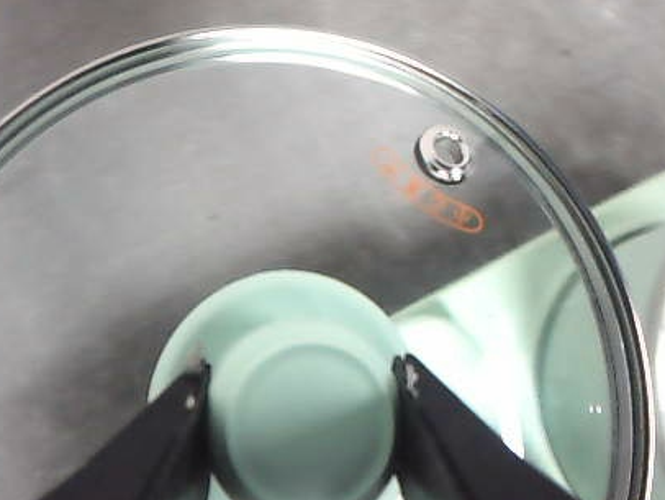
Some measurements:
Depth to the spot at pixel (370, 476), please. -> About 106 millimeters.
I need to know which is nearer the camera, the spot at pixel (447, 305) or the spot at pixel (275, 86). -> The spot at pixel (447, 305).
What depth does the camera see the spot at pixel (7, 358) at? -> About 354 millimeters.
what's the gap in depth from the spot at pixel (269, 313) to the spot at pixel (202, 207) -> About 266 millimeters.
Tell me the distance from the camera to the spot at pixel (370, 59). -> About 164 millimeters.
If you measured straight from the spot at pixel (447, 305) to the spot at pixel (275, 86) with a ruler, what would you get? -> About 153 millimeters.
